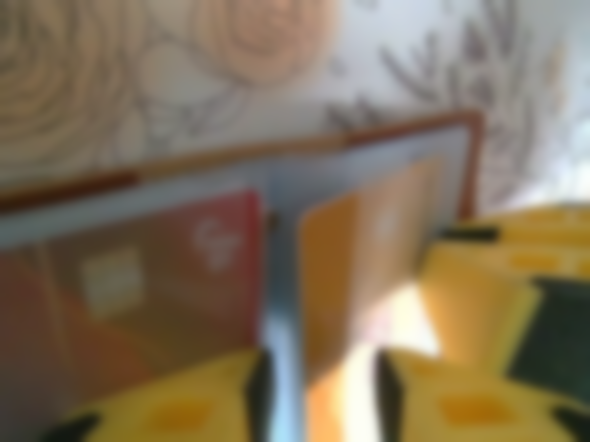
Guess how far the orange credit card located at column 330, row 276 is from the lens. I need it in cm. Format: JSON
{"value_cm": 8.9}

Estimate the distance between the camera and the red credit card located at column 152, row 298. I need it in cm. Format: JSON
{"value_cm": 6.9}

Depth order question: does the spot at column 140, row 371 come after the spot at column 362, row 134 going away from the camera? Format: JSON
{"value": false}

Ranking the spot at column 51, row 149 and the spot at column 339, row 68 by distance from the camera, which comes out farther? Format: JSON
{"value": "spot at column 339, row 68"}

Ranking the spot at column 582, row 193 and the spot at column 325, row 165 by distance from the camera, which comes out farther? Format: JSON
{"value": "spot at column 582, row 193"}

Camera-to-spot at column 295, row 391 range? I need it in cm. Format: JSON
{"value_cm": 10.0}

